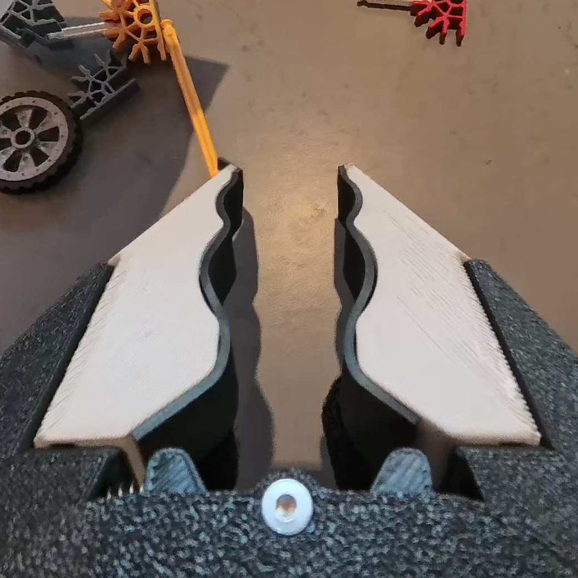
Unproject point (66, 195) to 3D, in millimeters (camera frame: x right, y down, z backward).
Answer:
(-92, -41, -185)

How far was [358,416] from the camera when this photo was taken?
79 millimetres

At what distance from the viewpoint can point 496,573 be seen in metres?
0.051

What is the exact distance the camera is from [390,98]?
0.183 meters

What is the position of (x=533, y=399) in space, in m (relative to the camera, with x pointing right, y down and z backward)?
(0.037, 0.015, -0.070)

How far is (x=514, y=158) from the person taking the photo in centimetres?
17.7

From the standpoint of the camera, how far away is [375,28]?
18.7 centimetres

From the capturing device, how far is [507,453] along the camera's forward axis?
6.5 centimetres

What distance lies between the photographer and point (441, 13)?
0.179 metres

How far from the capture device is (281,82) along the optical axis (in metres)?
0.186

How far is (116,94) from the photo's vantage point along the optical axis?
0.602 feet
